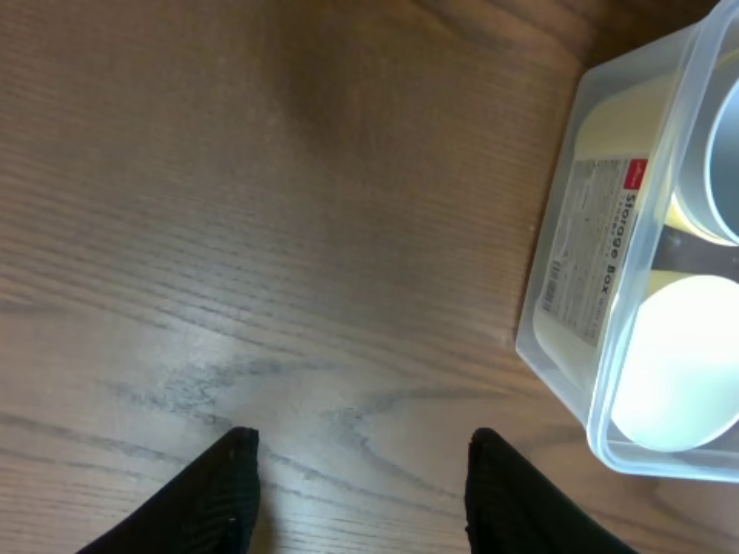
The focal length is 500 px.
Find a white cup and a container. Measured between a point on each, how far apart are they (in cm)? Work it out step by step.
White cup: at (695, 370), depth ≈ 20.8 cm
Container: at (602, 299), depth ≈ 19.9 cm
Offset across the image ≈ 5.3 cm
Depth offset = 20.8 - 19.9 = 0.9 cm
Distance = sqrt(offset across the image^2 + depth offset^2) = sqrt(5.3^2 + 0.9^2) = 5.4 cm
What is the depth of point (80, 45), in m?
0.225
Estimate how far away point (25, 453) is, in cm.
26.6
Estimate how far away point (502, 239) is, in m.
0.278
